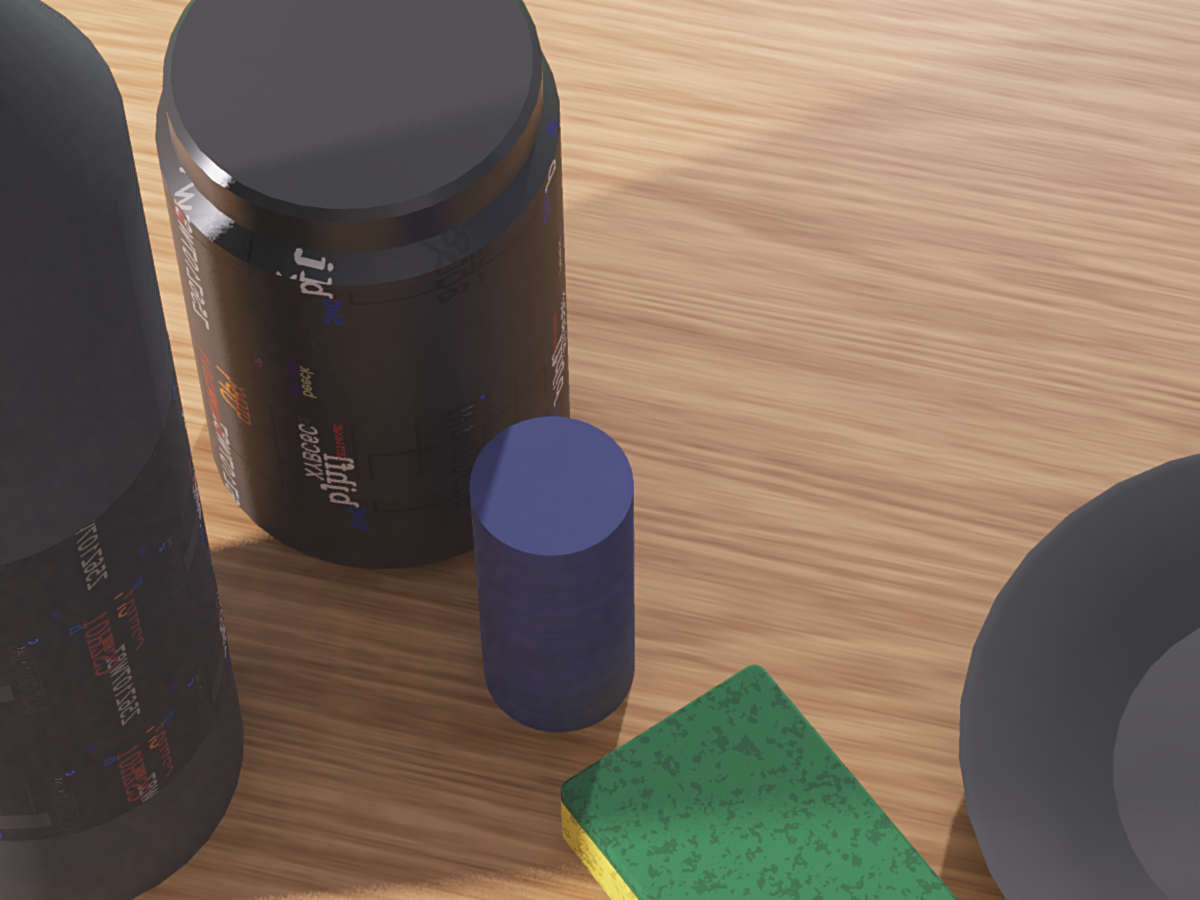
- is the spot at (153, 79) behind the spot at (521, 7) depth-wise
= Yes
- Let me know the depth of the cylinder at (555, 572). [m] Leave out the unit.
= 0.82
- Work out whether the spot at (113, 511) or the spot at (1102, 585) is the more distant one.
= spot at (1102, 585)
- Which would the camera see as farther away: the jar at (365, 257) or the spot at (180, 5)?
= spot at (180, 5)
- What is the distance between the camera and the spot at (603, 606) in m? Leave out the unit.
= 0.84
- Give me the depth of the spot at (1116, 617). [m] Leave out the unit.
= 0.88
